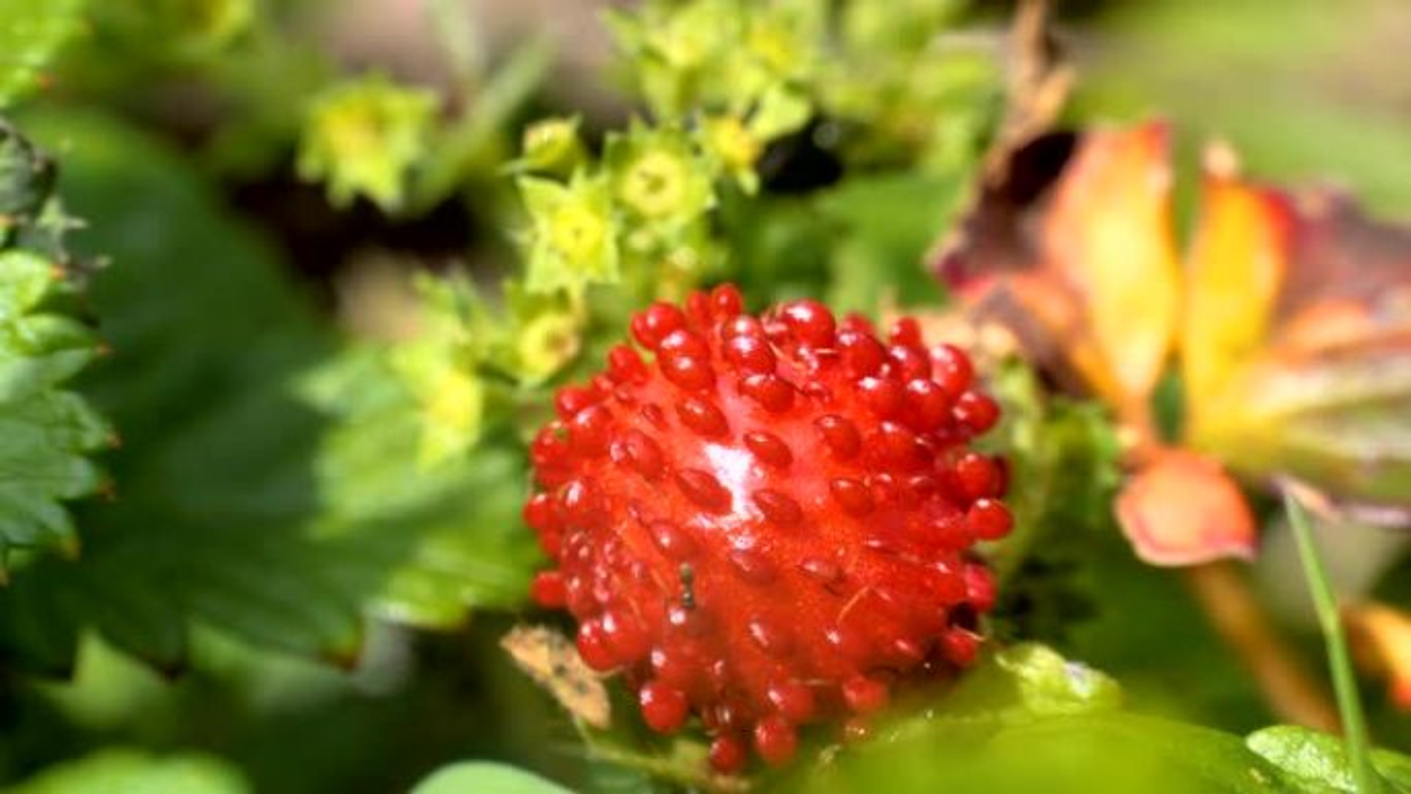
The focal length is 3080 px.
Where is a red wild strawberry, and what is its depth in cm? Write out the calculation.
Pixel: (768, 518)
Opposite edges: (537, 531), (1003, 506)
Size in the image = sqrt((1003 - 537)^2 + (531 - 506)^2) = 467 px
Real size ≈ 1.1 cm
Depth = focal length * real size / size in the image = 3080 * 1.1 / 467 = 7.3 cm
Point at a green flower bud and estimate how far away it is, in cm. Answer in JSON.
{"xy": [366, 139], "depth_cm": 9.4}
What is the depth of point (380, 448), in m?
0.093
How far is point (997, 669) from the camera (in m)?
0.075
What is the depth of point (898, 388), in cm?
7.4
